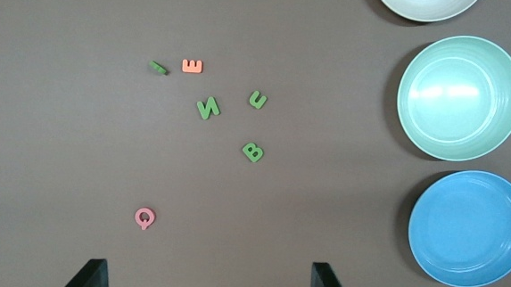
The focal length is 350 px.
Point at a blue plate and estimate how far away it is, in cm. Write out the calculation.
Position in the image: (462, 222)
Endpoints: (461, 172), (461, 286)
Span in pixels = 286 − 172 = 114 px
Physical span ≈ 19.4 cm
Depth = focal length × physical span ÷ span in pixels = 350 × 19.4 ÷ 114 = 59.6 cm
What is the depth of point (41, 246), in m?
0.613
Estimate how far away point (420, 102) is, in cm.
56.4
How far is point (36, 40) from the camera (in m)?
0.581
